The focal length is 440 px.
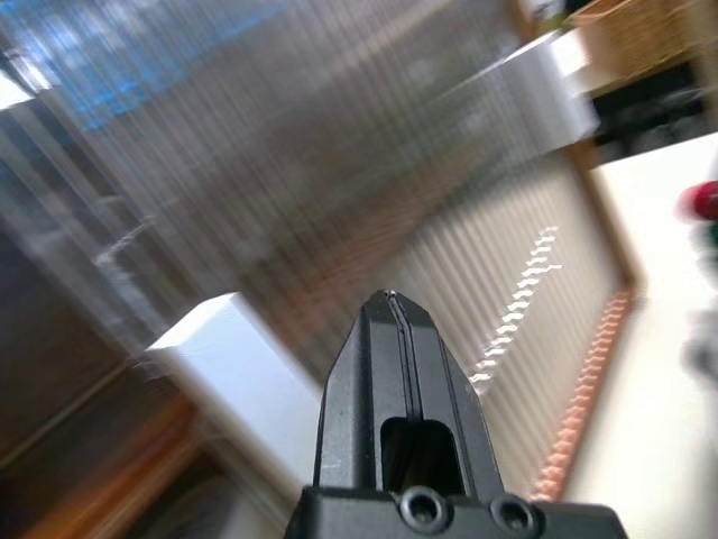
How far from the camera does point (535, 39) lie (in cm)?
27.0

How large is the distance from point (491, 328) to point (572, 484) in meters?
0.097

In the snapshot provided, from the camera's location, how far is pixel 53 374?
0.114 metres

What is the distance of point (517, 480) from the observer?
0.226 m

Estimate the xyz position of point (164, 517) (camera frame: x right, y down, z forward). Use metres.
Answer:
(-0.055, 0.070, 0.124)

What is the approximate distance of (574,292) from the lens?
0.962 feet

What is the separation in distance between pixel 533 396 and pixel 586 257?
0.393ft

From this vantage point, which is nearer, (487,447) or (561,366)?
(487,447)

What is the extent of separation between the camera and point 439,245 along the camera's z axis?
8.55 inches

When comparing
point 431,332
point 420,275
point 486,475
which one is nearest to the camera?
point 486,475

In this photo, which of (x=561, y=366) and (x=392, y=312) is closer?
(x=392, y=312)

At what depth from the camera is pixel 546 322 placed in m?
0.267

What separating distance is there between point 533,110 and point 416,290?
0.486ft

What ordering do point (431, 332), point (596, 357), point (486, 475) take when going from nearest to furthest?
1. point (486, 475)
2. point (431, 332)
3. point (596, 357)

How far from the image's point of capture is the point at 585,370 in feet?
0.929

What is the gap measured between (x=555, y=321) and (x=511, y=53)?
0.170 m

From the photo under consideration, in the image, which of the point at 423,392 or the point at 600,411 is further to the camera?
the point at 600,411

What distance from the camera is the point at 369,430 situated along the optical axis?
0.215 ft

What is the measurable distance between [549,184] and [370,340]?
253 millimetres

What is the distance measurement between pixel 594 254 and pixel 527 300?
3.80 inches

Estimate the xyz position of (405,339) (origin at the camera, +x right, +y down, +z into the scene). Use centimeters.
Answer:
(0.9, 1.3, 8.3)

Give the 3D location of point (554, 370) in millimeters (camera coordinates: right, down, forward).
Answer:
(117, 59, 264)

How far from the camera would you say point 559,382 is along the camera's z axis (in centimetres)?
26.4
